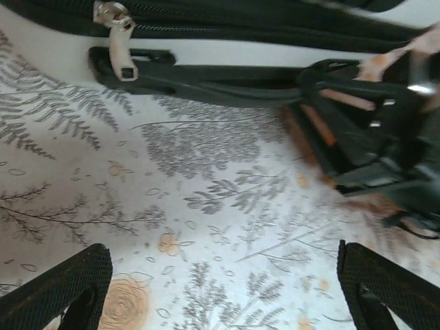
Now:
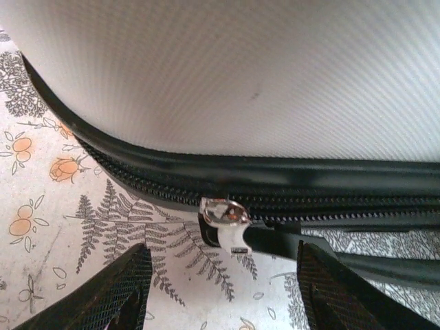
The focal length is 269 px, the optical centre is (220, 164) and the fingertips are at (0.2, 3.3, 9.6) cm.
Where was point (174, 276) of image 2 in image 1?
[38, 138]
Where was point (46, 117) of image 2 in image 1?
out of view
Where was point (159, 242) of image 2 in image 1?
[14, 111]
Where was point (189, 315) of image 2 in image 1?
[60, 165]
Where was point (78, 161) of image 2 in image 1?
out of view
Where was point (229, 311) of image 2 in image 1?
[98, 157]
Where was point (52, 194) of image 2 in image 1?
out of view
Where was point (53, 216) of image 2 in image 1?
out of view
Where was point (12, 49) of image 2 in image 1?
out of view
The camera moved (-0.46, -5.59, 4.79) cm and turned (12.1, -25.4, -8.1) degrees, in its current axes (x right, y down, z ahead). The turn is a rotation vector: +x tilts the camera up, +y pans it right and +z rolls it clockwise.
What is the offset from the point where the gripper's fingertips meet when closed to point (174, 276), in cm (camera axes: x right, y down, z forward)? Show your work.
Same point in image 1: (38, 138)
Lens distortion: small
Corrected for the turn = (38, 138) rotated by (-12.1, 25.4, 8.1) degrees = (180, 182)
Shift in y = 182 - 276 = -94 px
Pixels from centre = 182 - 164 = 18 px
Depth = (focal length * move down - pixels from centre * move ahead) / shift = (269 * (-5.59) - 18 * 4.79) / (-94) = (-1503.71 - 86.22) / (-94) = -1589.93 / (-94) = 16.9 cm
Right of the camera = (x - centre x) * depth / focal length = (174 - 220) * 16.9 / 269 = -2.9 cm
Down from the camera = (y - centre y) * depth / focal length = (276 - 164) * 16.9 / 269 = 7.0 cm
From the fingertips = (right, down, depth) - fingertips = (-2.9, 7.0, 16.9) - (0.2, 3.3, 9.6) = (-3.1, 3.7, 7.3) cm
If I closed now, would that point be between the fingertips? no
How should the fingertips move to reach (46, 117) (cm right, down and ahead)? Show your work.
Same point in image 1: out of view, so can't triangulate
Estimated depth ~ 20.4 cm
Right of the camera ~ -13.4 cm
Down from the camera ~ -3.6 cm
From the fingertips = (right, down, depth) - fingertips = (-13.4, -3.6, 20.4) - (0.2, 3.3, 9.6) = (-13.6, -6.9, 10.8) cm
If I closed now, would that point be between the fingertips? no
